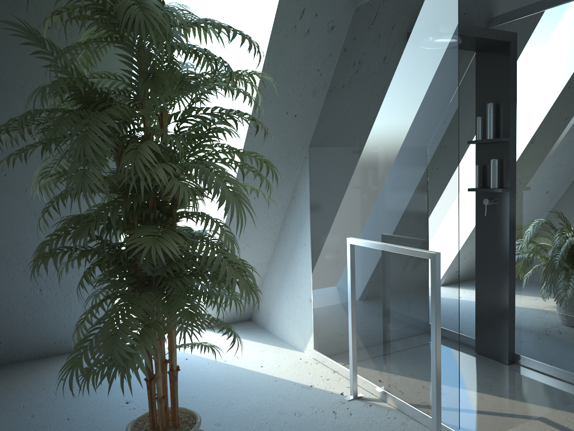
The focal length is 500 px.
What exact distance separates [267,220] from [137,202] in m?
1.66

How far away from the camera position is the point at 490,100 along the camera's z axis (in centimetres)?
302

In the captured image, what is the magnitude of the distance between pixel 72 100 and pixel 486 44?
2.34 m

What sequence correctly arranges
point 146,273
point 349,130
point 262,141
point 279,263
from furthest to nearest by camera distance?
point 279,263 → point 262,141 → point 349,130 → point 146,273

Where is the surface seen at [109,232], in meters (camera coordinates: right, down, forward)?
(-0.63, 0.06, 1.75)

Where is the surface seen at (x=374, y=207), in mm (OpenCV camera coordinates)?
(452, -39, 2575)

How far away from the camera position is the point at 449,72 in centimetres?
207

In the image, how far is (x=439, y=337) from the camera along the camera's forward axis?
6.81 ft

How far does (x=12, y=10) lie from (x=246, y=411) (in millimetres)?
2101

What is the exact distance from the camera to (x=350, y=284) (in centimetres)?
259

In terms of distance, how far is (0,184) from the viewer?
8.06 ft

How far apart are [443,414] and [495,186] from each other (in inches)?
55.7

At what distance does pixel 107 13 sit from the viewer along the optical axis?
5.26 feet

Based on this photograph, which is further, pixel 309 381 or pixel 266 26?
pixel 309 381

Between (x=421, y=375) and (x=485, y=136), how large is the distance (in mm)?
1552

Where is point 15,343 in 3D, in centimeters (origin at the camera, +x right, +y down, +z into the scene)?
(-175, 82, 321)

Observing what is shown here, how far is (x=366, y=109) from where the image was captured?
101 inches

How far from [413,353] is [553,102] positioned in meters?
1.58

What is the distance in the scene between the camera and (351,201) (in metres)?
2.75

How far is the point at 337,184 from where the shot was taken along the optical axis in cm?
286

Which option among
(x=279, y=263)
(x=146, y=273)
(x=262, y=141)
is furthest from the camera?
(x=279, y=263)

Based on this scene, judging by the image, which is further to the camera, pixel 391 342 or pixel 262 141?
pixel 262 141

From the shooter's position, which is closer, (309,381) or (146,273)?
(146,273)
